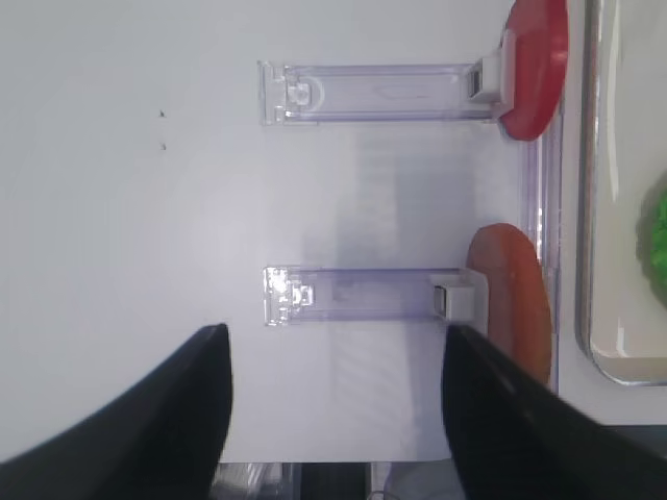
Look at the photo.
In this photo, of the spot at [260, 161] and the tomato slice at [534, 68], the more distant one is the spot at [260, 161].
The real-world distance between the tomato slice at [534, 68] and the spot at [374, 432] is approximately 240 mm.
The spot at [434, 118] has a depth from the camera of 323 mm.
Measured point to point, the spot at [154, 169] and the spot at [434, 118] are 179 mm apart.
The 3D distance between the spot at [260, 161] and the spot at [324, 276] comes to 84 mm.
From the lens, the spot at [184, 31] is about 316 mm away.
The estimated distance from the spot at [184, 31] to the spot at [252, 25] is 42 mm.
